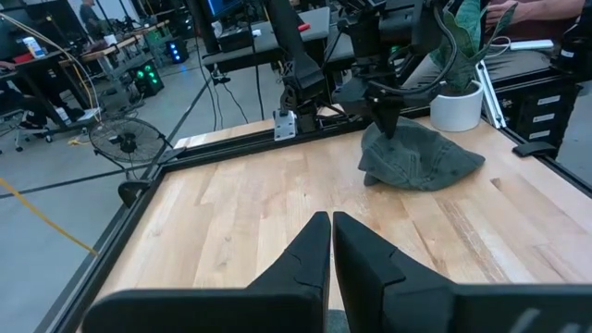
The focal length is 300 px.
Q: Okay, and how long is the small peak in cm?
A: The maximum extent of the small peak is roughly 20.2 cm.
